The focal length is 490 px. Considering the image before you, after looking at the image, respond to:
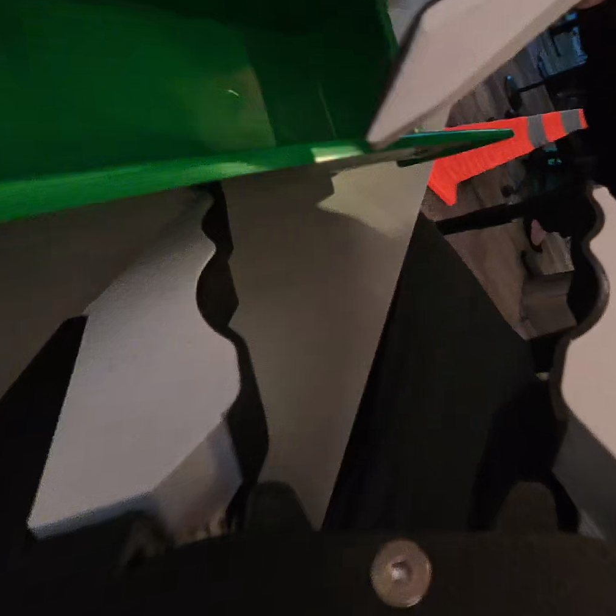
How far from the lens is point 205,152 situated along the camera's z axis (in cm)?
20.7

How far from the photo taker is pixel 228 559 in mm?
57

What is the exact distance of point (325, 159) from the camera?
0.401ft

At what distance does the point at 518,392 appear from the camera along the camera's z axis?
42.0 cm

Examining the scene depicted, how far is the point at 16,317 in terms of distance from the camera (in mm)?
161

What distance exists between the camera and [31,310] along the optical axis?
6.43 inches

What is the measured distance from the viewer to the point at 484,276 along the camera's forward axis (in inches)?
80.97

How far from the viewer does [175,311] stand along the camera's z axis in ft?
0.308

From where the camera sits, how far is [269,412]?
224 mm
